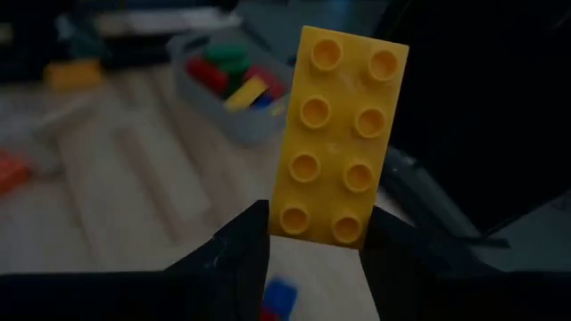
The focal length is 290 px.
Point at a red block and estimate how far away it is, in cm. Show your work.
Position in the image: (202, 71)
Endpoints: (188, 61), (226, 87)
Span in the image = sqrt((226 - 188)**2 + (87 - 61)**2) = 46 px
True span ~ 7.5 cm
Depth = focal length * true span / span in the image = 290 * 7.5 / 46 = 47.3 cm
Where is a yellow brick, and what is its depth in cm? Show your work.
Position in the image: (350, 66)
Endpoints: (316, 241), (356, 36)
Span in the image = sqrt((356 - 316)**2 + (241 - 36)**2) = 209 px
True span ~ 6.3 cm
Depth = focal length * true span / span in the image = 290 * 6.3 / 209 = 8.7 cm
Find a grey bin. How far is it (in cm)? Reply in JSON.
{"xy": [248, 125], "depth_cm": 42.2}
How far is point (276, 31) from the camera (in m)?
2.62
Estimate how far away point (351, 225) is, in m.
0.09
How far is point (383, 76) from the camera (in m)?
0.09
